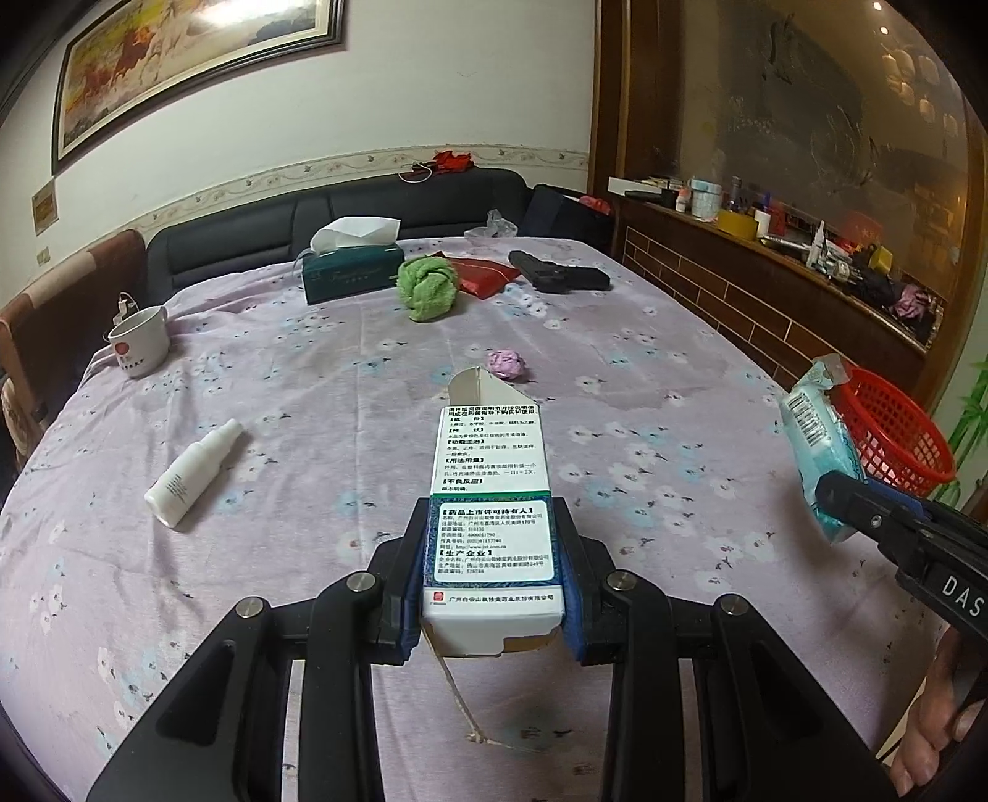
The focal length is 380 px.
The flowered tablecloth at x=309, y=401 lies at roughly 28.9 cm from the camera.
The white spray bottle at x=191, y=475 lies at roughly 18.7 cm from the camera.
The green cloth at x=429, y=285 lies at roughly 39.4 cm from the camera.
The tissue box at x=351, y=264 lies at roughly 44.9 cm from the camera.
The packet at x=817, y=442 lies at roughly 12.2 cm from the camera.
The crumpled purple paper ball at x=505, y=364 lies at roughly 30.7 cm from the camera.
